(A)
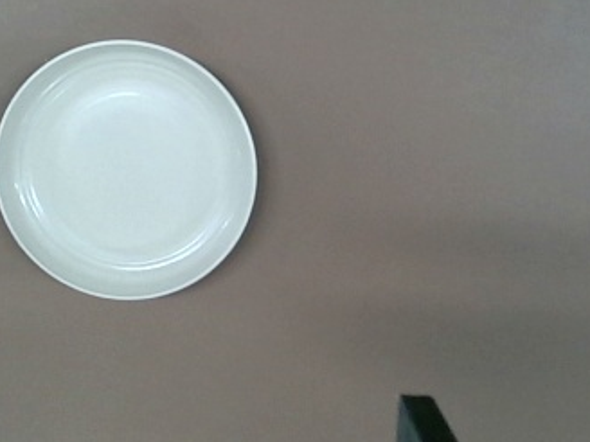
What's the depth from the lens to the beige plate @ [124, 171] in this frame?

21.1 in.

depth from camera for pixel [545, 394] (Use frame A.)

23.8 in.

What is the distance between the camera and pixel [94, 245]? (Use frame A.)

21.6 in.

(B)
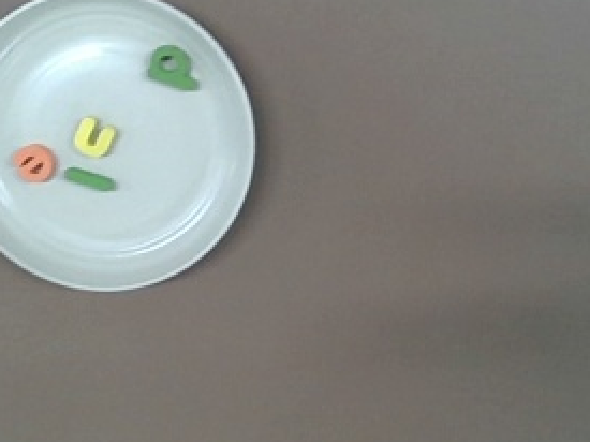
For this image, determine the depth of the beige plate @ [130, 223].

22.4 in.

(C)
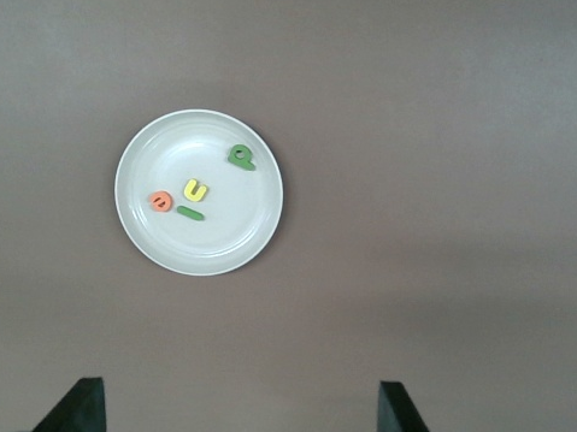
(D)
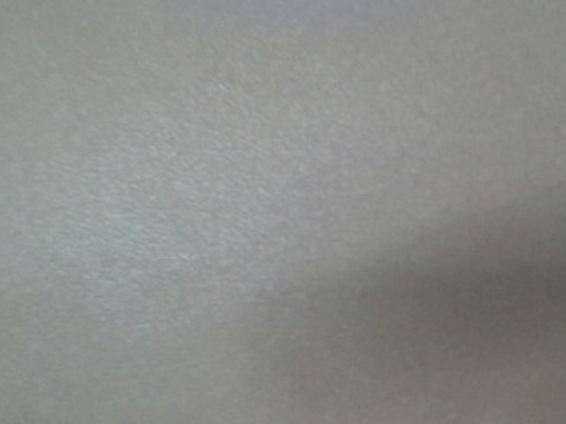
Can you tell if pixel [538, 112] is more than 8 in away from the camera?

No.

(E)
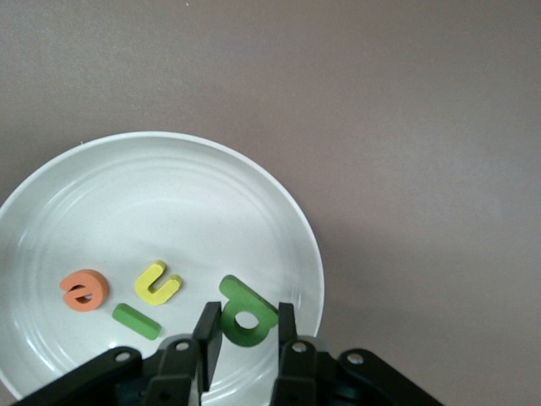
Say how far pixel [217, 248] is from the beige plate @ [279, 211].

1.9 in.

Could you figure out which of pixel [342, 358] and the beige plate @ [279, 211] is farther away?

The beige plate @ [279, 211].

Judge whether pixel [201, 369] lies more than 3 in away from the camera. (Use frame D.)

Yes.

